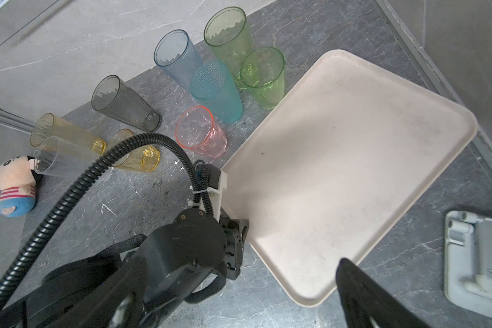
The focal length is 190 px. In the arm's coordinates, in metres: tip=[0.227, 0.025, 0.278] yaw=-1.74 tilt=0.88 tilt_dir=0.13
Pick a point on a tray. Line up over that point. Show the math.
Tray: at (359, 138)
Spot straight below the gripper: (293, 241)
Offset right in the image ≈ 0.132 m
Offset up in the image ≈ 0.159 m
Image right, in the arm's axes = (cos(yaw), sin(yaw)) = (cos(-1.74), sin(-1.74)) = (-0.168, -0.986)
Image up, in the arm's axes = (-sin(yaw), cos(yaw)) = (0.986, -0.168)
Move = offset right × image right + offset up × image up = 0.132 × (-0.168, -0.986) + 0.159 × (0.986, -0.168) = (0.135, -0.157) m
Target = tip + move = (0.227, 0.025) + (0.135, -0.157) = (0.362, -0.132) m
Length of the move = √(0.135² + (-0.157)²) = 0.207 m
Lined up to begin with (within 0.02 m)? 0.207 ≥ 0.02, so no
